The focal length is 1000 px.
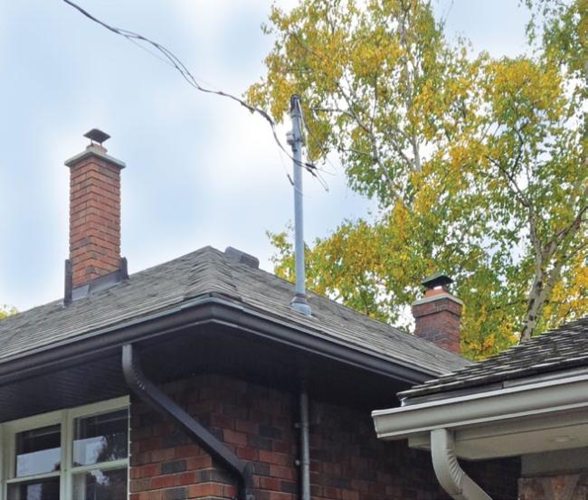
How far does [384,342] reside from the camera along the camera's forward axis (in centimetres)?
881

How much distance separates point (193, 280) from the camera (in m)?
6.83

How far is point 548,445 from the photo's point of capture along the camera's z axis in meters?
5.79

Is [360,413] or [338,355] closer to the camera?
[338,355]

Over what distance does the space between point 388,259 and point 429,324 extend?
6414 millimetres

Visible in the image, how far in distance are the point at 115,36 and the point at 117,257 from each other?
4.11 m

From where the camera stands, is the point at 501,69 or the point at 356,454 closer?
the point at 356,454

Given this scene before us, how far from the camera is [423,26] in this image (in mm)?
23047

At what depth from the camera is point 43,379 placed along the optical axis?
657 cm

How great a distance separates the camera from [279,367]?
22.1 feet

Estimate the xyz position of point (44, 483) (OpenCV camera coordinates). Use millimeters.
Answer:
(-1910, 1789, 7648)

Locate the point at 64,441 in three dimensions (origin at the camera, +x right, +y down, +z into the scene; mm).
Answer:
(-1728, 1445, 7520)

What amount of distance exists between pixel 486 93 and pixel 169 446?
14480 millimetres

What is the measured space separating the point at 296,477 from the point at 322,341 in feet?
4.34

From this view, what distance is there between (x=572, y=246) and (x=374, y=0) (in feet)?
24.5

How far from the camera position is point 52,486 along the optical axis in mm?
7570

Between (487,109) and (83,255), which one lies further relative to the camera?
(487,109)

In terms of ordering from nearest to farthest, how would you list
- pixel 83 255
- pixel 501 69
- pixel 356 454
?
1. pixel 356 454
2. pixel 83 255
3. pixel 501 69

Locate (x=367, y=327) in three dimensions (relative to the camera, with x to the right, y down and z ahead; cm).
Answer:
(72, 76, 976)

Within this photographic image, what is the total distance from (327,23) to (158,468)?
17694 mm

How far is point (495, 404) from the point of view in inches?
206

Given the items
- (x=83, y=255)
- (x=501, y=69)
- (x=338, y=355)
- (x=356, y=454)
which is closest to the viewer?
(x=338, y=355)

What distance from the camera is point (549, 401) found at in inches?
199
